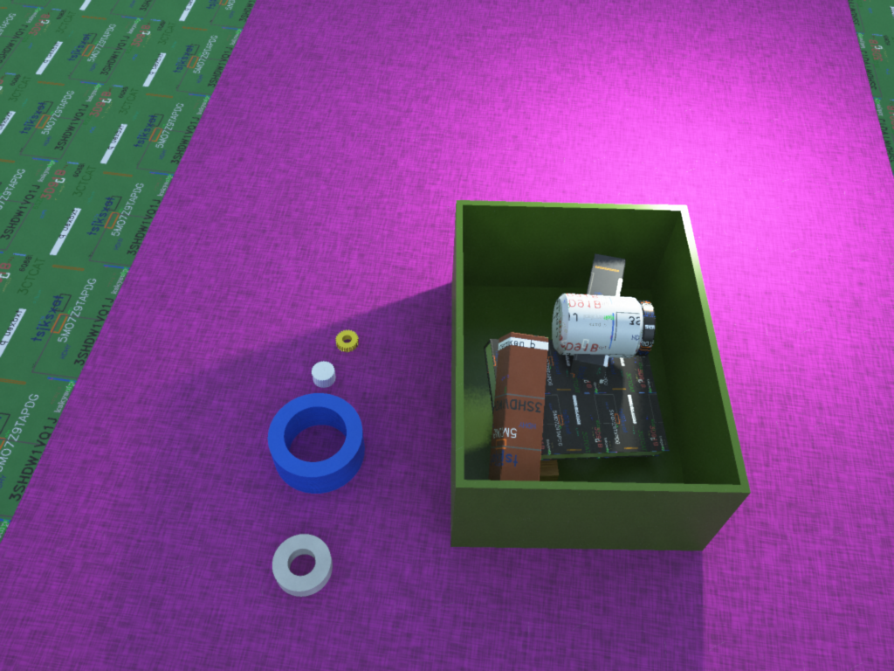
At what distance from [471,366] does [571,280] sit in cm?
20.3

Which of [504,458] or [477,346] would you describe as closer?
[504,458]

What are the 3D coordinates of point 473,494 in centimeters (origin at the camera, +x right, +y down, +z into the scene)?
(2.7, 16.4, 82.2)

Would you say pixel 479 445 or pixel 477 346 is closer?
pixel 479 445

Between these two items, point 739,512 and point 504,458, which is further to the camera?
point 739,512

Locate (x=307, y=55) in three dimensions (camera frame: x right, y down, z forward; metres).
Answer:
(-0.256, -0.514, 1.468)

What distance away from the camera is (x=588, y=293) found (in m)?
1.012

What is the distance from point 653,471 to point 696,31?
95.5cm

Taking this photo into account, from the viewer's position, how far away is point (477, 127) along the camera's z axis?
1368 mm

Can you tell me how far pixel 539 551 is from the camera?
947 mm

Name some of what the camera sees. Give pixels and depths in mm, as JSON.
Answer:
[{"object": "box", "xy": [519, 408], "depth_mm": 882}]

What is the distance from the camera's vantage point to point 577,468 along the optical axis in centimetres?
100.6

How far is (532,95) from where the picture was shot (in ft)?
4.660

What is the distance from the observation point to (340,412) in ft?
3.252

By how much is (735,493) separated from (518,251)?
17.57 inches

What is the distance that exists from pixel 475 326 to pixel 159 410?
1.435ft

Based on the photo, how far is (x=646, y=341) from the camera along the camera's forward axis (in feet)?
3.090

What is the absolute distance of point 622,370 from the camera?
1005 mm
